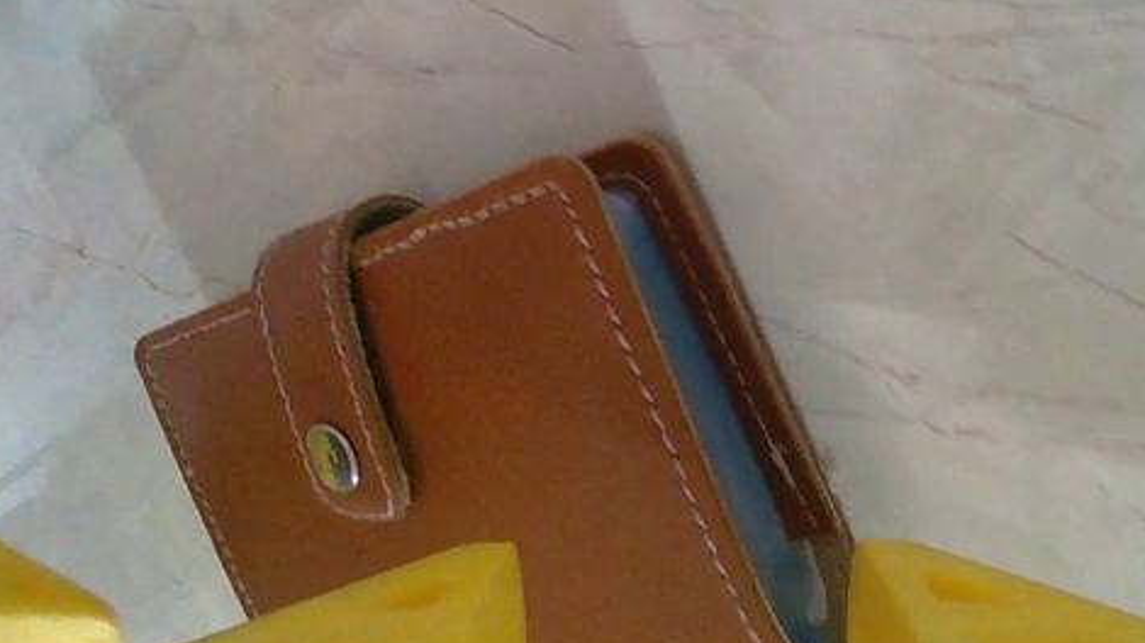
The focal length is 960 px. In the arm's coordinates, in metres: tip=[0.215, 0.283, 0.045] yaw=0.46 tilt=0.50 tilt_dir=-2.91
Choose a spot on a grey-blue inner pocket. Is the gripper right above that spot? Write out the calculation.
Grey-blue inner pocket: pixel (717, 398)
Going straight down, the gripper lands at: (767, 479)
Gap right in the image ≈ -0.008 m
Gap up in the image ≈ 0.006 m
Image right, in the arm's axes = (cos(yaw), sin(yaw)) = (cos(0.46), sin(0.46)) = (0.896, 0.444)
Image up, in the arm's axes = (-sin(yaw), cos(yaw)) = (-0.444, 0.896)
Move = gap right × image right + gap up × image up = -0.008 × (0.896, 0.444) + 0.006 × (-0.444, 0.896) = (-0.010, 0.002) m
Target = tip + move = (0.215, 0.283) + (-0.010, 0.002) = (0.205, 0.285) m
Length of the move = √((-0.010)² + 0.002²) = 0.010 m
Lined up (within 0.02 m)? 0.010 < 0.02, so yes
